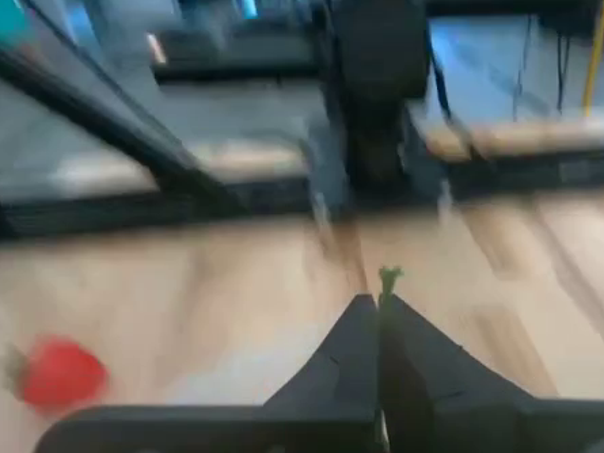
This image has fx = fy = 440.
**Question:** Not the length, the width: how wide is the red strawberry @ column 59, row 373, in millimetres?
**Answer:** 43

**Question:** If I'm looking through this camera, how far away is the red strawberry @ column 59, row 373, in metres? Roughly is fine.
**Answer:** 0.24

